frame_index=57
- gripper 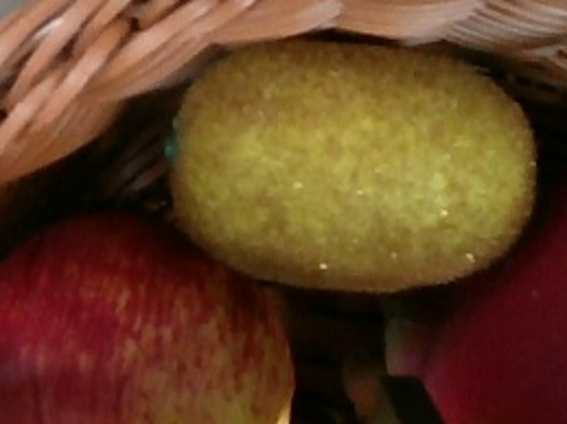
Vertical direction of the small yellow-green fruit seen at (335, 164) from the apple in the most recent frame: up
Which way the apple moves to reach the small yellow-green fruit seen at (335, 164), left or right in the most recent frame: right.
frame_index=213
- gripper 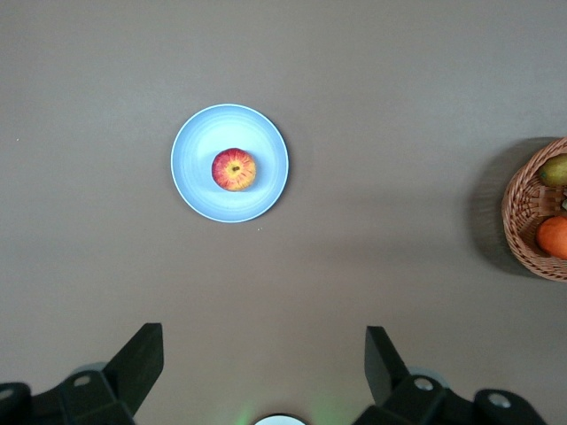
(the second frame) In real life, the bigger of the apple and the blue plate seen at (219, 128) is the blue plate.
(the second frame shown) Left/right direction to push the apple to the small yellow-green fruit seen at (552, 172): right.
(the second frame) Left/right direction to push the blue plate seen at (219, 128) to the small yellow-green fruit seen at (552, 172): right.
